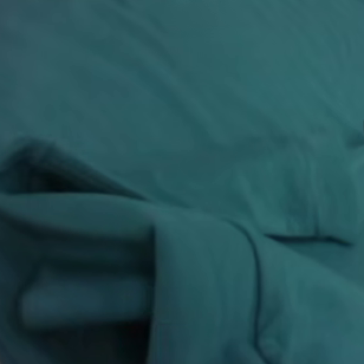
What's the z-distance of the spot at pixel (23, 25) from the camera (centimetres)? Roughly is fine.
35 centimeters.
What's the z-distance of the spot at pixel (26, 239) from the camera (centimetres)? Roughly is fine.
25 centimeters.
What's the z-distance of the spot at pixel (131, 137) from the camera (centimetres)? Roughly is fine.
33 centimeters.
What's the z-distance of the spot at pixel (21, 61) from the camera (centimetres)? Roughly is fine.
33 centimeters.
